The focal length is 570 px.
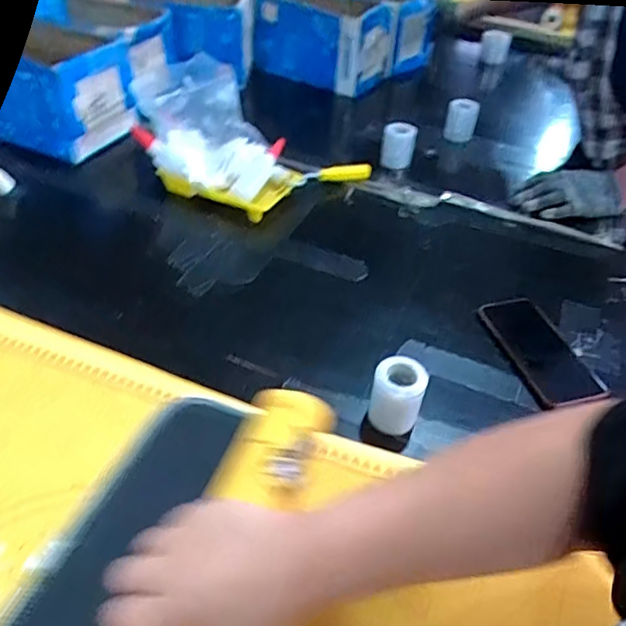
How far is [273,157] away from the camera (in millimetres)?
854

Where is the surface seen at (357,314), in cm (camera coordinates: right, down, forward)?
(5.5, 0.1, 70.2)

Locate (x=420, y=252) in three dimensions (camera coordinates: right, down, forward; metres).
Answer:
(0.157, -0.089, 0.827)

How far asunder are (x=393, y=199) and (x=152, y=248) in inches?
14.50

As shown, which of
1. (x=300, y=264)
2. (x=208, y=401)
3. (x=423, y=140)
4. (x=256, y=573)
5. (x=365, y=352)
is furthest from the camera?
(x=423, y=140)

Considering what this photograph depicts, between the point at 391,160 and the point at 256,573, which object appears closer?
the point at 256,573

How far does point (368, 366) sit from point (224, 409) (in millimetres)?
178

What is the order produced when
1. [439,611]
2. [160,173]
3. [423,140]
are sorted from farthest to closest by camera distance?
[423,140], [160,173], [439,611]

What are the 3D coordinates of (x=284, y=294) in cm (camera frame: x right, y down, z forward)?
(-3.6, -2.3, 71.4)

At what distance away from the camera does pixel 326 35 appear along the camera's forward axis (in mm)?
1116

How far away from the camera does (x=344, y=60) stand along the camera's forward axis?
3.646 feet

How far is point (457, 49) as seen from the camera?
142.8cm

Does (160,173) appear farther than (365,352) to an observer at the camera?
Yes

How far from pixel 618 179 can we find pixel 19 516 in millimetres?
972

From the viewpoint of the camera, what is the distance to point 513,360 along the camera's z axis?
654mm

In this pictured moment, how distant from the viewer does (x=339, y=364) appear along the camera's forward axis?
2.111ft

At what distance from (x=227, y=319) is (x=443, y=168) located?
22.76 inches

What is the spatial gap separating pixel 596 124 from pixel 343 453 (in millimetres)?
864

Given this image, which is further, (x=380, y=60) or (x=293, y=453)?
(x=380, y=60)

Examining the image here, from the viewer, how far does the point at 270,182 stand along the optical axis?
851 millimetres

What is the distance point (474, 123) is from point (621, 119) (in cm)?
24.4

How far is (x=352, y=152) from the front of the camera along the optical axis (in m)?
1.141

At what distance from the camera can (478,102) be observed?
1.080 meters
